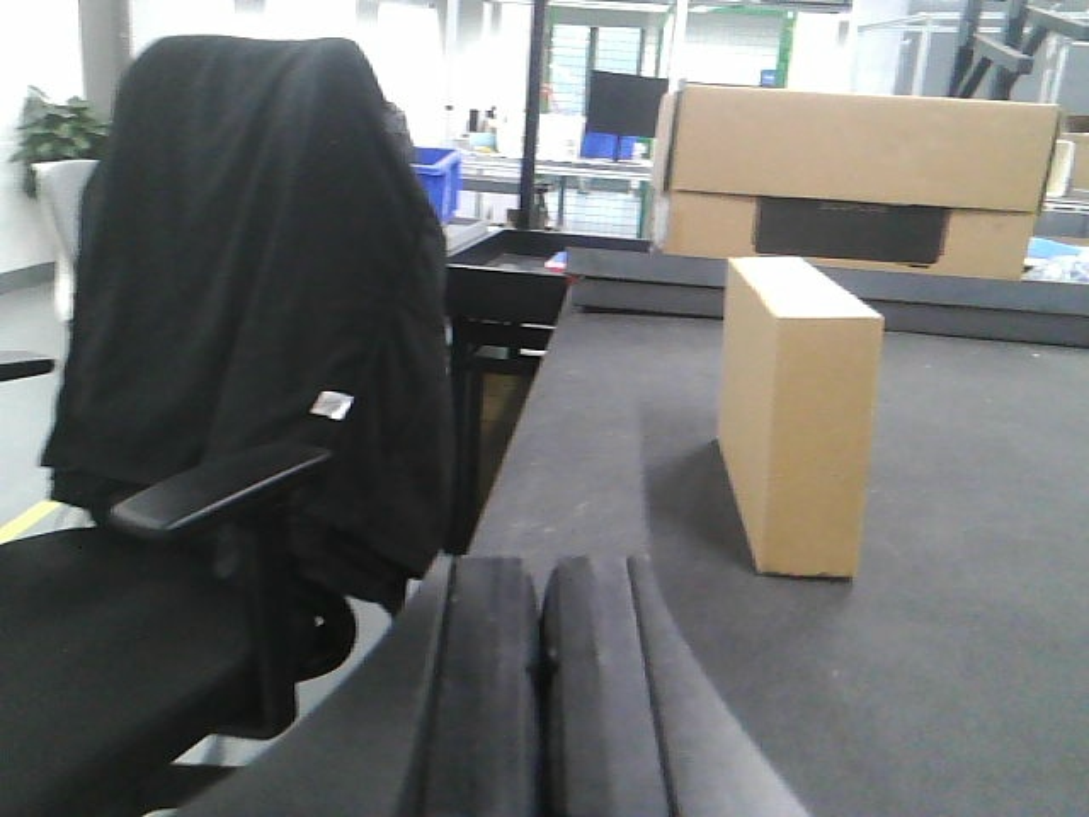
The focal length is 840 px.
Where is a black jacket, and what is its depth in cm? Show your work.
Position in the image: (257, 377)
Edge pixels: (75, 276), (445, 333)
Apparent span = sqrt((445 - 75)^2 + (333 - 276)^2) = 374 px
Actual span ≈ 43.9 cm
Distance from the camera = focal length * actual span / apparent span = 840 * 43.9 / 374 = 98.6 cm
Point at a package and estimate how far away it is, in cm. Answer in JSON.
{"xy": [800, 417], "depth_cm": 42.4}
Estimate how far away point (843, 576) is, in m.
0.448
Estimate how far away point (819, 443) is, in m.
0.426
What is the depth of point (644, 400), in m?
0.774
